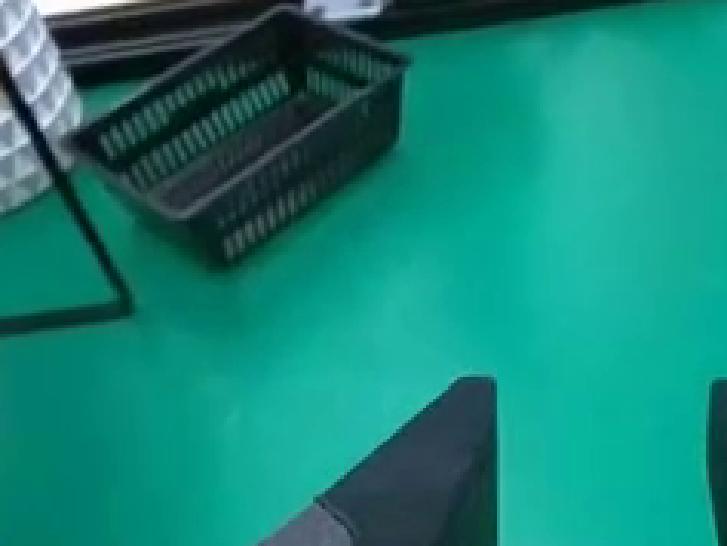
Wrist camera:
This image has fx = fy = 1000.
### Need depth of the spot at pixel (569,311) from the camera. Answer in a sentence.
From the lens, the spot at pixel (569,311) is about 44.4cm away.

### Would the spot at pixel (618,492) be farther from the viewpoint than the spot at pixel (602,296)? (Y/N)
N.

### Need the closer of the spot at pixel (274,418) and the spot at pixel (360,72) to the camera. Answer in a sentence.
Depth-wise, of the spot at pixel (274,418) and the spot at pixel (360,72), the nearer is the spot at pixel (274,418).

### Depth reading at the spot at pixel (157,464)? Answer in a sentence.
The depth of the spot at pixel (157,464) is 43.6cm.

